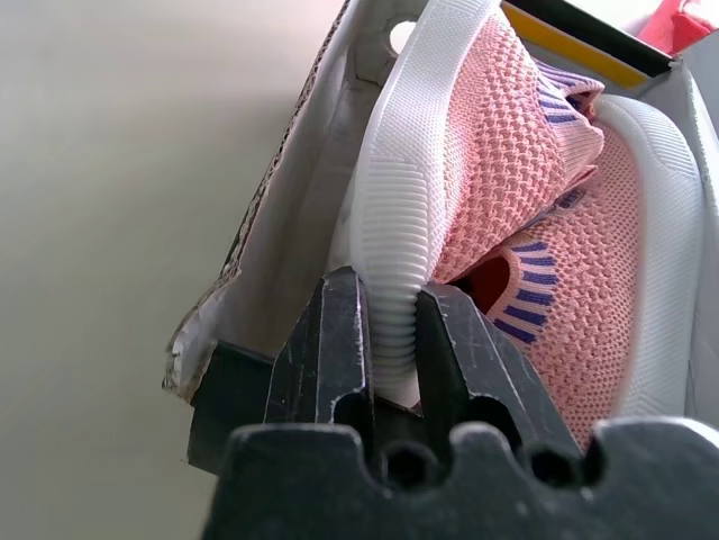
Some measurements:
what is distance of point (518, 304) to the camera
11.3 centimeters
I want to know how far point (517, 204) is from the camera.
12.6 centimeters
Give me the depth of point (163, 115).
19.4 centimeters
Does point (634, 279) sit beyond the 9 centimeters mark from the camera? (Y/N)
Y
